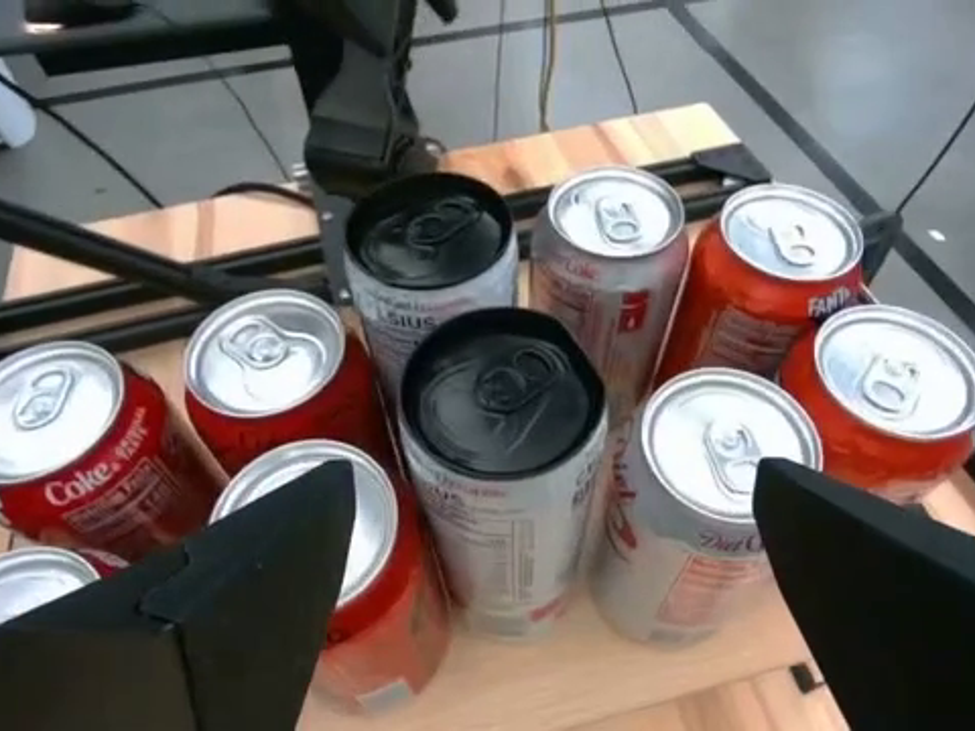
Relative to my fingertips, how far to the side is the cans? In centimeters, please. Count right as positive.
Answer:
-0.9
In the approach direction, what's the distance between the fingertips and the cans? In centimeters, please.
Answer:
5.8
